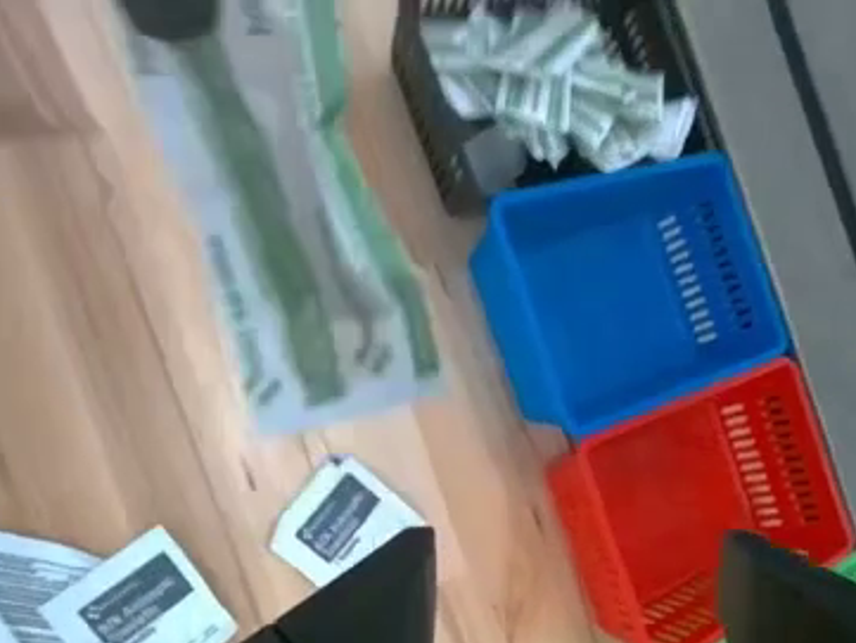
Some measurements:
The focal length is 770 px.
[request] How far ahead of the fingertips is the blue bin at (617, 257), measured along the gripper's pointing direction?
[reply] around 13.7 inches
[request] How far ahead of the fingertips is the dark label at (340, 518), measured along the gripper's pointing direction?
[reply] around 8.3 inches
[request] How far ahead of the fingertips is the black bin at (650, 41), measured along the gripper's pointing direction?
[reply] around 14.6 inches
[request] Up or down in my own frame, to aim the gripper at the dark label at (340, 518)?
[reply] down
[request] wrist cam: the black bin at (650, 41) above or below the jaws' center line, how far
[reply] up 4.1 inches
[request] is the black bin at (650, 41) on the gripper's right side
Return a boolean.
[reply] true
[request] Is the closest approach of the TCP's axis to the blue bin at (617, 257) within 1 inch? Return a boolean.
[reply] false
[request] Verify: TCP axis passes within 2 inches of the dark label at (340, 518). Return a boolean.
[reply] false
